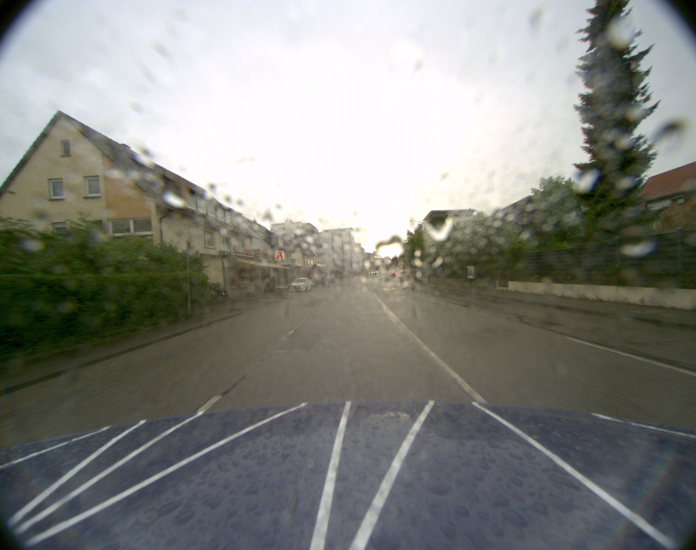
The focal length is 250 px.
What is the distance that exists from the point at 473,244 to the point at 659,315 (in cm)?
1282

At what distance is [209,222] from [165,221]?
13.0ft

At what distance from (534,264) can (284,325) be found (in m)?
15.1

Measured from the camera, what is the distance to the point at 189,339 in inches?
279

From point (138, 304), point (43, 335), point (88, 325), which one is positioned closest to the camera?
point (43, 335)

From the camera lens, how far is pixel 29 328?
5.00 m

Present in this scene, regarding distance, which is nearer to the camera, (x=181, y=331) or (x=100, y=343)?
(x=100, y=343)

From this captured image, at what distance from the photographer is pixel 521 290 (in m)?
14.8

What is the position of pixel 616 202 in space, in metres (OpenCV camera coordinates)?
(12.80, -3.44, 11.73)

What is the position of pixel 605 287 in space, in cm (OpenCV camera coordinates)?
(1033, 49, 984)

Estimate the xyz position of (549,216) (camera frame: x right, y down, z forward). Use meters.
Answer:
(24.78, -7.14, 30.20)

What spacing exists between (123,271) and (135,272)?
1.10 ft

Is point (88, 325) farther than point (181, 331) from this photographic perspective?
No

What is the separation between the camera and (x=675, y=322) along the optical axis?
21.5ft

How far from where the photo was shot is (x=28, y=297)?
16.5 ft

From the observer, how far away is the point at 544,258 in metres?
14.1

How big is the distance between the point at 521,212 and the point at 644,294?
23805 millimetres

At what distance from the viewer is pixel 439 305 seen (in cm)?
1259

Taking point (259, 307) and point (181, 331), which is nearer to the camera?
point (181, 331)

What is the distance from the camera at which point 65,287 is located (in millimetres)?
5630

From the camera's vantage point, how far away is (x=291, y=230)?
7344 centimetres

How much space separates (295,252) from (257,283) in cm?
2800

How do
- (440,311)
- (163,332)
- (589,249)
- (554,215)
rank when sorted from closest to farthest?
(163,332) → (440,311) → (589,249) → (554,215)
